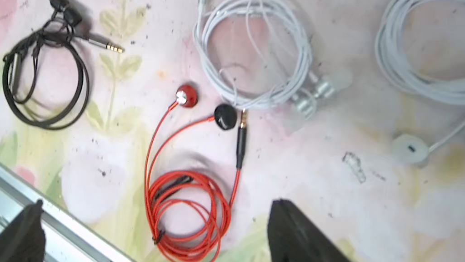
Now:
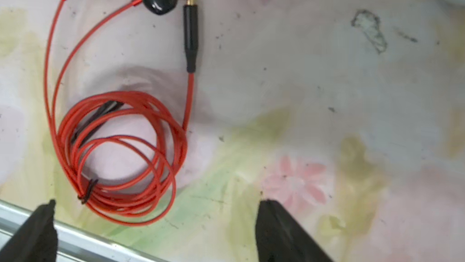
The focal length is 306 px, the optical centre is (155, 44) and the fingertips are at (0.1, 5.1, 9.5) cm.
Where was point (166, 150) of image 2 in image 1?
[216, 218]
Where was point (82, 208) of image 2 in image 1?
[152, 248]
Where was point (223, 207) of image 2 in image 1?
out of view
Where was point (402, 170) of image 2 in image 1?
out of view
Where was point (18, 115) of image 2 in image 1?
[122, 173]
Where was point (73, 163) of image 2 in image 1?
[154, 213]
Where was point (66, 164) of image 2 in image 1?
[149, 213]
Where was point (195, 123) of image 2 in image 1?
[238, 204]
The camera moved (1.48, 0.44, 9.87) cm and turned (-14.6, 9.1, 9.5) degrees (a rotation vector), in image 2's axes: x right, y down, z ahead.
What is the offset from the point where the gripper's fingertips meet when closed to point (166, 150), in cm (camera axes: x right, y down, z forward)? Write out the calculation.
In image 1: (216, 218)
Lens distortion: small, but non-square pixels can throw off triangulation
Depth by eye ~ 14.3 cm
Right of the camera ~ 0.5 cm
Down from the camera ~ 4.6 cm
Offset = (right, down, depth) - fingertips = (0.5, 4.6, 14.3) - (0.1, 5.1, 9.5) = (0.4, -0.5, 4.8) cm
Between the fingers? no
